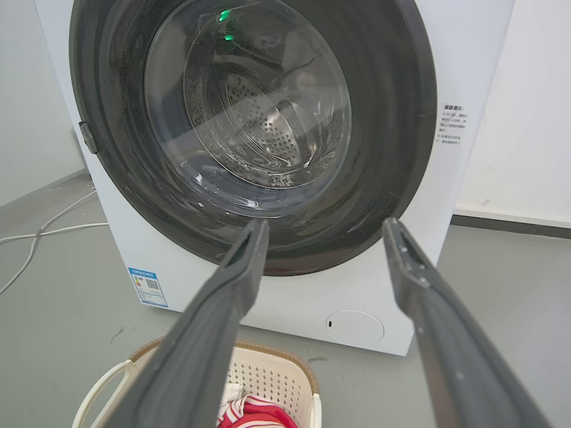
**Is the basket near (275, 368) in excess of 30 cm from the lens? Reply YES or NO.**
YES

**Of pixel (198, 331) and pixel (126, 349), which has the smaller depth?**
pixel (198, 331)

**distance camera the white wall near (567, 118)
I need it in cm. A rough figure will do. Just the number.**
73

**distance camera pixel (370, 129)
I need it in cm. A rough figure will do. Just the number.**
35

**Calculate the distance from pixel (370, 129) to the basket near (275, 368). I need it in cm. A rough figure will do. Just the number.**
41

